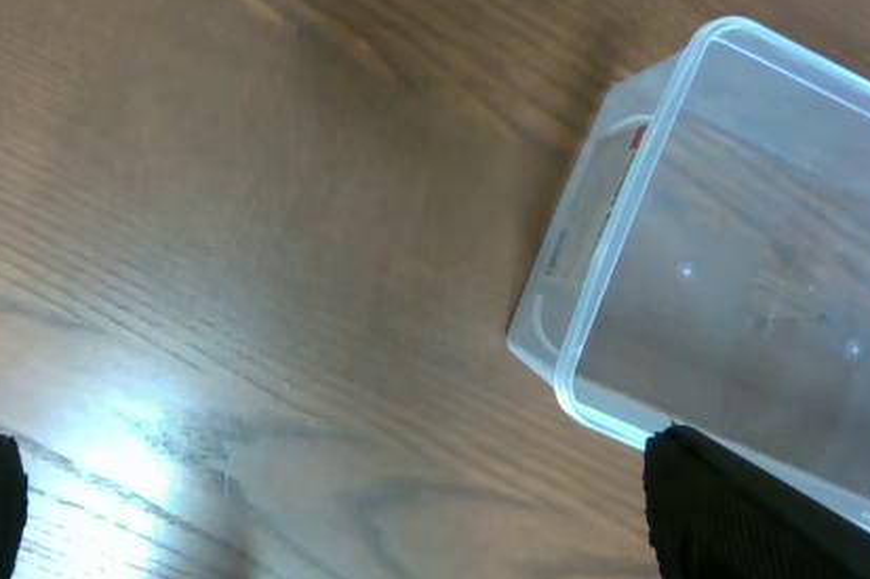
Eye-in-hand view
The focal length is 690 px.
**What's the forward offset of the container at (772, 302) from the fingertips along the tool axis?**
26 cm

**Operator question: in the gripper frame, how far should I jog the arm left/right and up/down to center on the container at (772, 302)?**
24 cm to the right, 14 cm down

